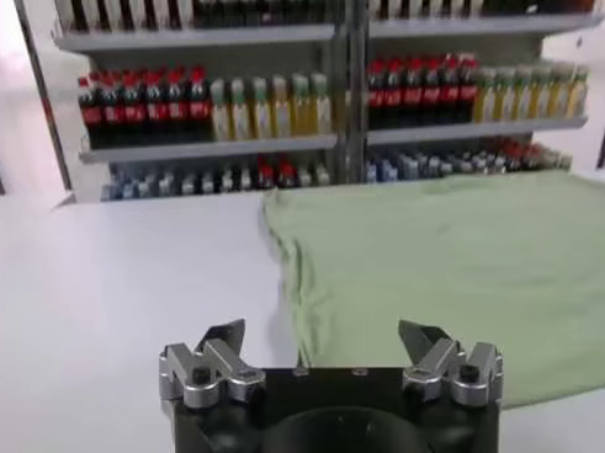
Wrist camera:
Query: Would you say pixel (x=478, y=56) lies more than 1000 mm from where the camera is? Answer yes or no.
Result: yes
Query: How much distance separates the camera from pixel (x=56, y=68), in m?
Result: 1.26
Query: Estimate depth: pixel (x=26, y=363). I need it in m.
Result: 0.29
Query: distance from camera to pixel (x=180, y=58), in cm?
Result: 126
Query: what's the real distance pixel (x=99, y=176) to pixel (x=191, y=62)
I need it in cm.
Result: 52
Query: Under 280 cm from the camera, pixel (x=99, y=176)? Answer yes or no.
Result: yes
